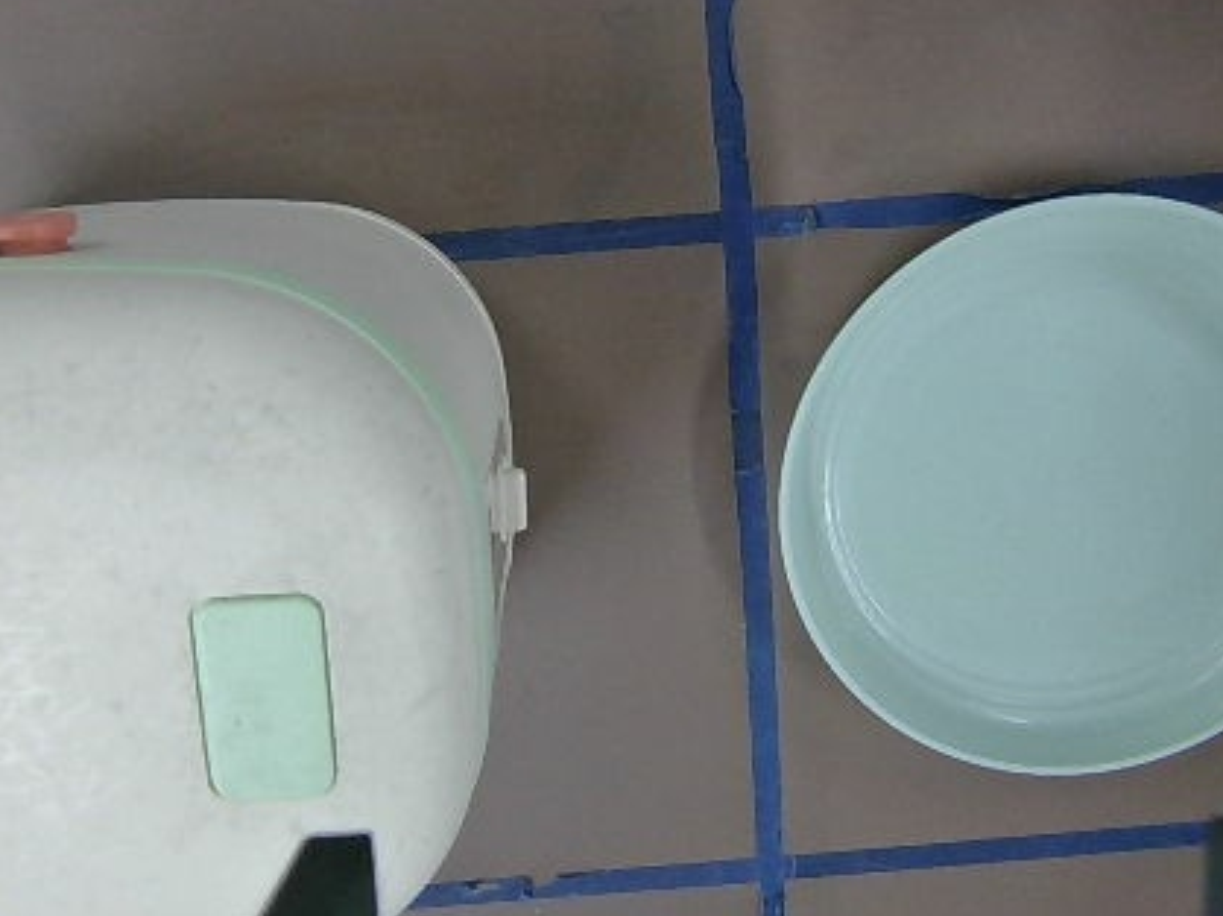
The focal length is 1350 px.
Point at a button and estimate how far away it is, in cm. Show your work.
Position in the image: (270, 692)
Opposite edges: (199, 704), (328, 693)
Apparent span = √((328 − 199)² + (704 − 693)²) = 129 px
True span ≈ 2.6 cm
Distance = focal length × true span ÷ apparent span = 1350 × 2.6 ÷ 129 = 27.2 cm
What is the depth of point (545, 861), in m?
0.496
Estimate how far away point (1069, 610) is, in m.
0.472
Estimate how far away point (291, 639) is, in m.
0.270
